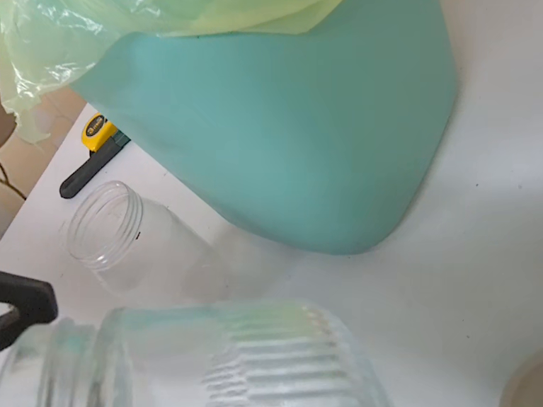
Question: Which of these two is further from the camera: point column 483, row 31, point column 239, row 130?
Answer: Point column 483, row 31.

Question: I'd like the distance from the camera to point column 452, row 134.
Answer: About 0.375 m.

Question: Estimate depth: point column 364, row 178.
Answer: About 0.313 m.

